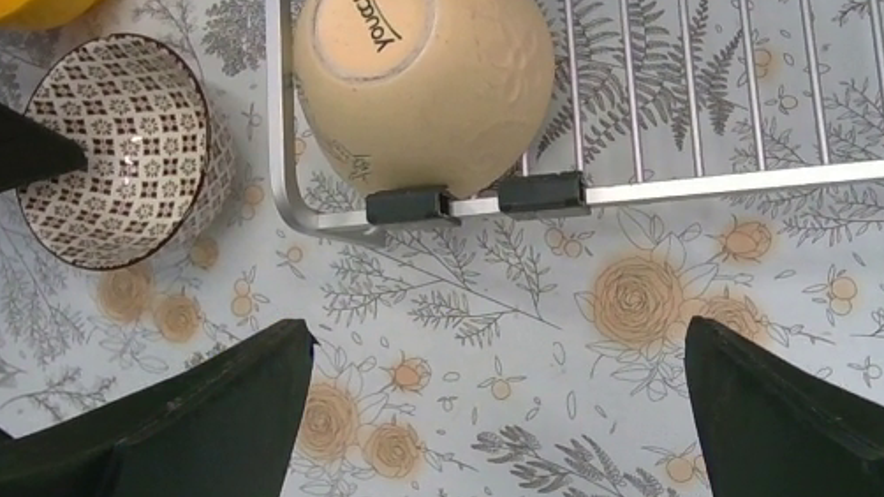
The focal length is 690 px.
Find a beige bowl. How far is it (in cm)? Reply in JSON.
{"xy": [421, 44], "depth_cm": 23.8}
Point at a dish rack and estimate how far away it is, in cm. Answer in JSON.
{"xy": [562, 192], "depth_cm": 24.3}
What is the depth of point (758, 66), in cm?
31.2
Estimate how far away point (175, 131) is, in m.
0.381
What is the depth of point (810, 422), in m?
0.088
